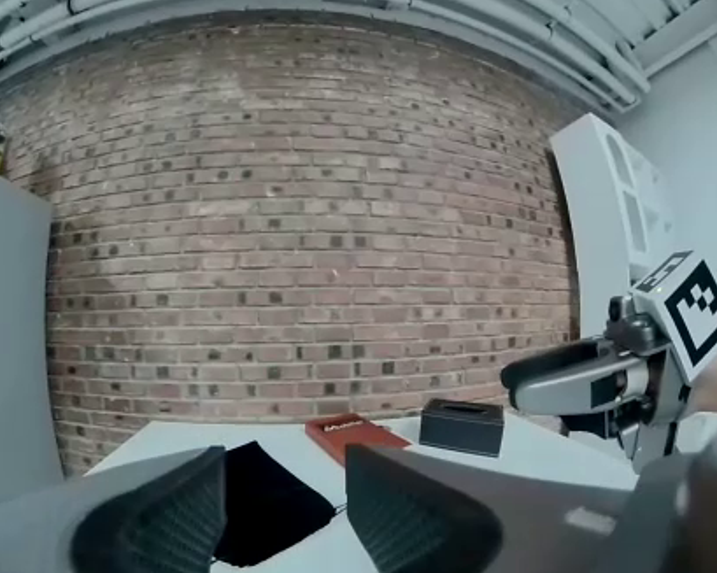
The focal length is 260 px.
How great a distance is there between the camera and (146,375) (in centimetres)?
61.0

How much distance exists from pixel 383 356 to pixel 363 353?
0.219ft

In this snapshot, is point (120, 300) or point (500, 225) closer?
point (120, 300)

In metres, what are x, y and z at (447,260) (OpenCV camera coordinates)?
(0.314, -0.094, 0.960)

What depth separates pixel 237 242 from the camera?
74.9 cm

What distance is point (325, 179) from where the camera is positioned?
0.858 metres

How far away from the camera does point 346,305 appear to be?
831mm

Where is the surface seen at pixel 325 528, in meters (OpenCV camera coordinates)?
(-0.027, 0.373, 0.313)

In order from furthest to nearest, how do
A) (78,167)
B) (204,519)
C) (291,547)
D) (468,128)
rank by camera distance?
(468,128) → (78,167) → (291,547) → (204,519)

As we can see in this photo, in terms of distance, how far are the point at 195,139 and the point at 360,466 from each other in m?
1.028

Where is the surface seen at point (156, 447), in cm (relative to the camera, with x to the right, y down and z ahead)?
(-48.4, 40.5, 45.3)

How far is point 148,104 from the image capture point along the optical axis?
0.698 metres

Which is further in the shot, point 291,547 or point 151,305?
point 151,305

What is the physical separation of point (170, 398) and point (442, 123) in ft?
4.702

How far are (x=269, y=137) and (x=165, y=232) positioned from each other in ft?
1.549

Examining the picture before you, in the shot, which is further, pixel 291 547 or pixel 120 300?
pixel 120 300

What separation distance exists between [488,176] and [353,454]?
4.050 ft

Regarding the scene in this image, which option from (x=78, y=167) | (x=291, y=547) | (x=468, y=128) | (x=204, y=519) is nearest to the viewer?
(x=204, y=519)

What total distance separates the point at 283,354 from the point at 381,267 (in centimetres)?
41.9

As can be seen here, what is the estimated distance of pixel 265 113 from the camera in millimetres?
827

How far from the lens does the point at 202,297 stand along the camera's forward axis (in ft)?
2.289

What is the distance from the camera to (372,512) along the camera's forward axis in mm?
73

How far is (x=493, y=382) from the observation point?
97.9 centimetres
